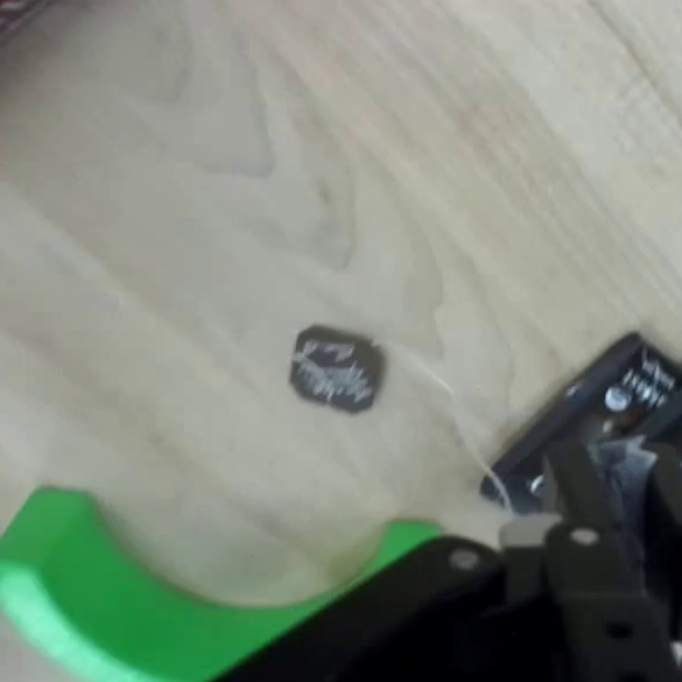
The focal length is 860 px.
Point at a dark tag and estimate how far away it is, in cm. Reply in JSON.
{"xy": [339, 370], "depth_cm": 26.4}
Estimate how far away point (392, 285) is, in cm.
25.3
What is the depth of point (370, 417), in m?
0.28
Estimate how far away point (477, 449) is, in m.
0.28
